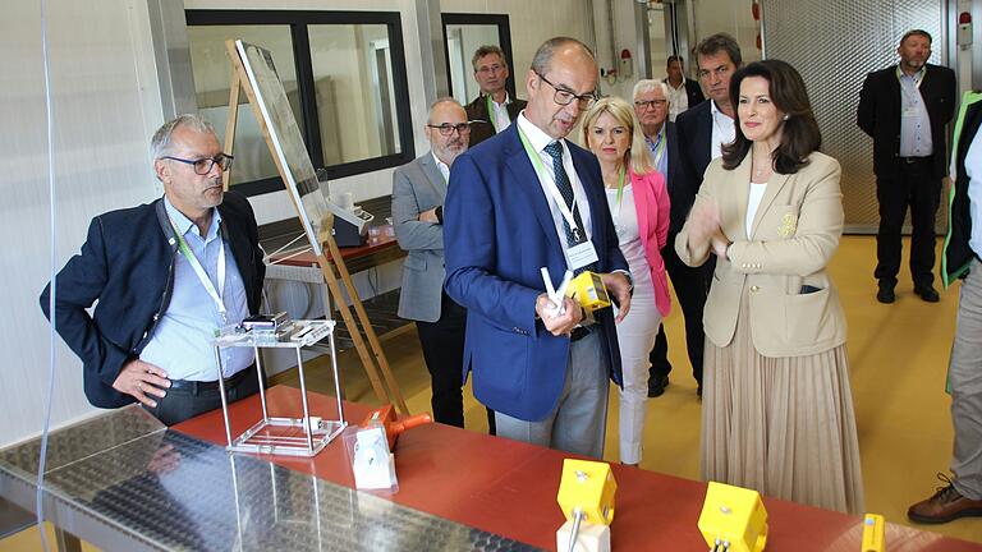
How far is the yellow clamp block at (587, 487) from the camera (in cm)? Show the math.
Edge pixels: (589, 460), (590, 522)
Actual size: about 10.9 cm
Size in pixels = sqrt((590 - 589)^2 + (522 - 460)^2) = 62 px
Focal length: about 820 px
Distance = focal length * actual size / size in pixels = 820 * 10.9 / 62 = 144.2 cm
